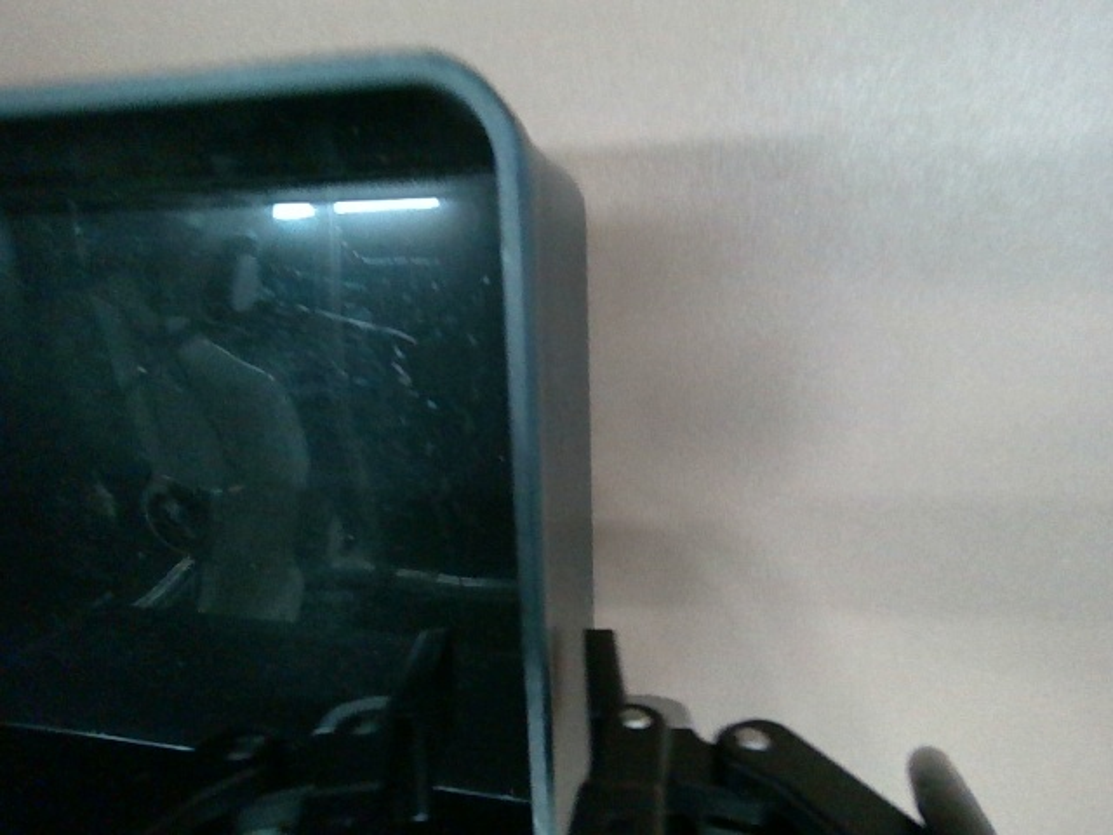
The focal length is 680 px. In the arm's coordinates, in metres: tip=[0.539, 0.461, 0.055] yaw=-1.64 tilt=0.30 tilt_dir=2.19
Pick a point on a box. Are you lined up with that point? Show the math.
Box: pixel (538, 437)
Where the gripper would land: (564, 557)
Offset right in the image ≈ 0.018 m (measured parallel to the ground, though from here the point appears left of the landing spot)
Offset up in the image ≈ 0.072 m
Image right, in the arm's axes = (cos(yaw), sin(yaw)) = (cos(-1.64), sin(-1.64)) = (-0.069, -0.998)
Image up, in the arm's axes = (-sin(yaw), cos(yaw)) = (0.998, -0.069)
Move = offset right × image right + offset up × image up = 0.018 × (-0.069, -0.998) + 0.072 × (0.998, -0.069) = (0.071, -0.023) m
New position = tip + move = (0.539, 0.461) + (0.071, -0.023) = (0.610, 0.438) m
Distance to move = √(0.071² + (-0.023)²) = 0.075 m
Lined up (within 0.02 m)? 0.075 ≥ 0.02, so no
